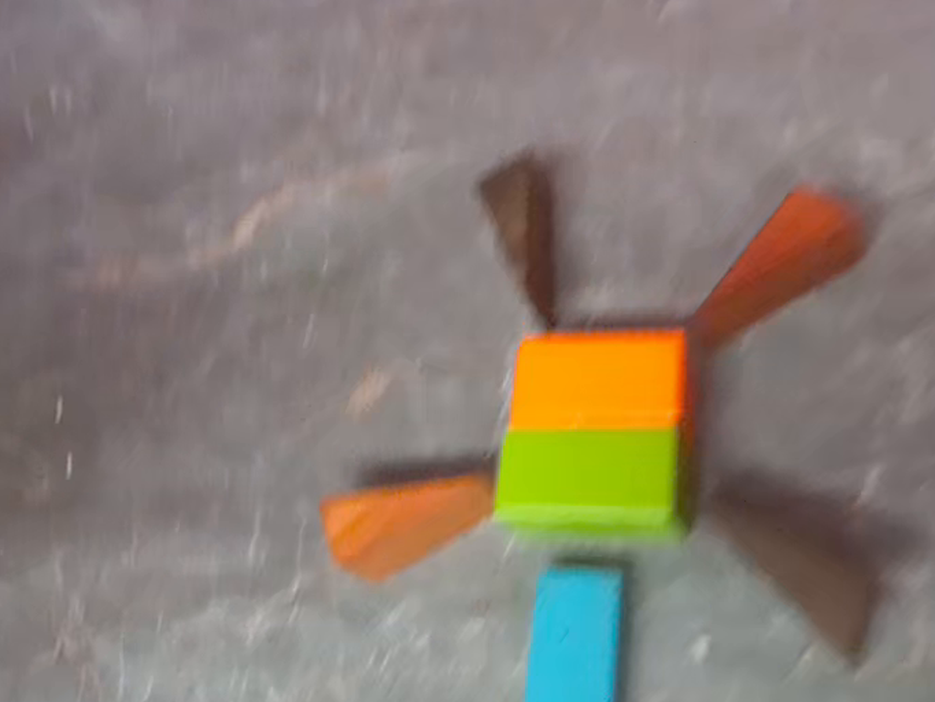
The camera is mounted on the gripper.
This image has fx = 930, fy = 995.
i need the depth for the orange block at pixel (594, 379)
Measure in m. It's 0.318 m away.
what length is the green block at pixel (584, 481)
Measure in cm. It comes to about 6.2 cm.
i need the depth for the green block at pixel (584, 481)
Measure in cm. Depth: 30.4 cm.
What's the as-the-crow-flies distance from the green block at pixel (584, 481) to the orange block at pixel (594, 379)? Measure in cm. Approximately 3.4 cm.
